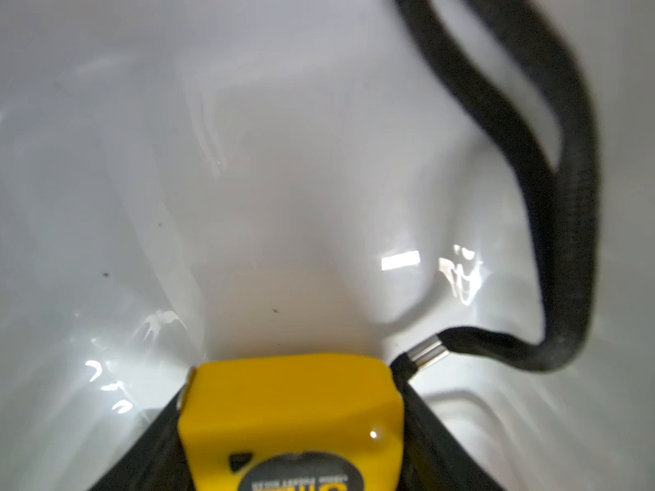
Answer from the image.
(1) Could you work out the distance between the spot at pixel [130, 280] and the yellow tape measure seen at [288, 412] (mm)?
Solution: The distance is about 59 mm.
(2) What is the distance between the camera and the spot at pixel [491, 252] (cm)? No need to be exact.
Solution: Approximately 8 cm.
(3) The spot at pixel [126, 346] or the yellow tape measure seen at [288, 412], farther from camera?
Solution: The farther one is the spot at pixel [126, 346].
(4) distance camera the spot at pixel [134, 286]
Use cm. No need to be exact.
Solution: The depth is 8 cm.
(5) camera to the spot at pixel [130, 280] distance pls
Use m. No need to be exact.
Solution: The camera is 0.08 m from the spot at pixel [130, 280].
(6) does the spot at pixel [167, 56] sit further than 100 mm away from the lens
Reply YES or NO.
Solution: NO
